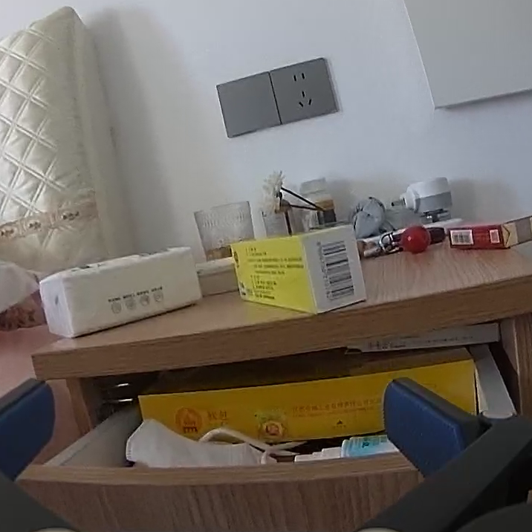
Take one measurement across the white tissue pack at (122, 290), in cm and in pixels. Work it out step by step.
True size ≈ 15.5 cm
Edge pixels: (44, 310), (196, 272)
Size in the image = sqrt((196 - 44)^2 + (310 - 272)^2) = 157 px
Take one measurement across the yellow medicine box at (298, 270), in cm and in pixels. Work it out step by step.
True size ≈ 5.5 cm
Edge pixels: (292, 235), (306, 314)
Size in the image = sqrt((306 - 292)^2 + (314 - 235)^2) = 80 px
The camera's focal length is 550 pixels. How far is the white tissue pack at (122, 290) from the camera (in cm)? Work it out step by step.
Depth = focal length * true size / size in the image = 550 * 15.5 / 157 = 54.3 cm
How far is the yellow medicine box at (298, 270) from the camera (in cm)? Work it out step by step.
Depth = focal length * true size / size in the image = 550 * 5.5 / 80 = 37.8 cm
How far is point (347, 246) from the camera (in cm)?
36.3
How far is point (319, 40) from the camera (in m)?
0.79
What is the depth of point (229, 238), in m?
0.75
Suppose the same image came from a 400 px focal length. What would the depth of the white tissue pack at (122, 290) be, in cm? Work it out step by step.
Depth = focal length * true size / size in the image = 400 * 15.5 / 157 = 39.5 cm
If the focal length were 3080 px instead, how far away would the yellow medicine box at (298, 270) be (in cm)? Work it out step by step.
Depth = focal length * true size / size in the image = 3080 * 5.5 / 80 = 211.8 cm
